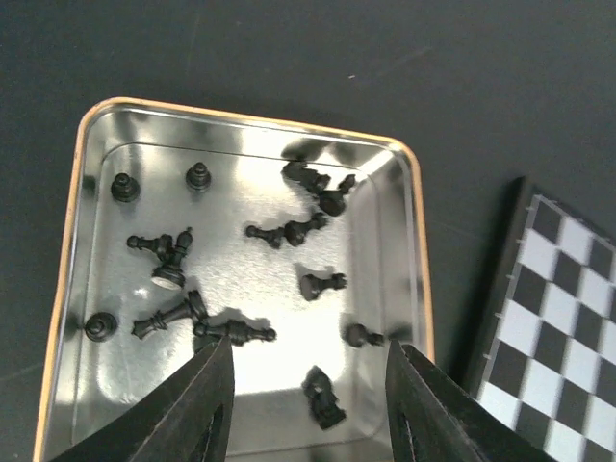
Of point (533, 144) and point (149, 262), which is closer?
point (149, 262)

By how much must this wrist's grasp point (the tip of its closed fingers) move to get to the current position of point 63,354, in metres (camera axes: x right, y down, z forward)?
(-0.109, 0.020, 0.068)

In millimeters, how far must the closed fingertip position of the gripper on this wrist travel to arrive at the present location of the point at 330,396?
144

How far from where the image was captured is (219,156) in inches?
9.65

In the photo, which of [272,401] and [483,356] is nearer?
[272,401]

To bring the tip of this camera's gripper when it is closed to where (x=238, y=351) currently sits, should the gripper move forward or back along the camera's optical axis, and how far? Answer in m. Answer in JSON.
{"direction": "forward", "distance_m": 0.129}

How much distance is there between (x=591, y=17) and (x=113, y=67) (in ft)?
1.641

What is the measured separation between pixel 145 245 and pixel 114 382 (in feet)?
0.245

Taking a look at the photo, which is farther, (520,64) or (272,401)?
(520,64)

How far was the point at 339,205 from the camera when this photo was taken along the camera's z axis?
0.247 meters

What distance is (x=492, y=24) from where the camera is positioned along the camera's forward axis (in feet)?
1.200

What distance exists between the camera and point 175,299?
0.714 feet

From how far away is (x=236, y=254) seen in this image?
23.7 centimetres

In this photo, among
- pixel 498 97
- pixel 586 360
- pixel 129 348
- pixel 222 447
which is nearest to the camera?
pixel 222 447

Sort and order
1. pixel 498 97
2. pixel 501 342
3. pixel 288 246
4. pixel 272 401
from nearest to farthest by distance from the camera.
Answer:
pixel 272 401
pixel 288 246
pixel 501 342
pixel 498 97

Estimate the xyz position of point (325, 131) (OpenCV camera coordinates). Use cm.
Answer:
(0.9, -5.9, 21.7)

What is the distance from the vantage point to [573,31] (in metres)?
0.406

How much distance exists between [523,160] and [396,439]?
0.326m

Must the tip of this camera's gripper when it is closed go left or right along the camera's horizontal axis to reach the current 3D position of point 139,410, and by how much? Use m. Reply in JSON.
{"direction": "left", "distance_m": 0.028}

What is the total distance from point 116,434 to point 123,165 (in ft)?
0.666

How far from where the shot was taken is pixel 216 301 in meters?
0.227

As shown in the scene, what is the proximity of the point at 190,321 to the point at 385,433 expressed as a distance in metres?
0.145

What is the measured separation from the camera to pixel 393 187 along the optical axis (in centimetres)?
24.6

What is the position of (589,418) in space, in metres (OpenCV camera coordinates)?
(0.209, 0.137, 0.278)

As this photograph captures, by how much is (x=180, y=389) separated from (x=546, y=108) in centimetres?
41.8

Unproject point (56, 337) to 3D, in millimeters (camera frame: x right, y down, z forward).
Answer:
(-105, 43, 154)

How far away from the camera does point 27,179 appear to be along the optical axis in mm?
211
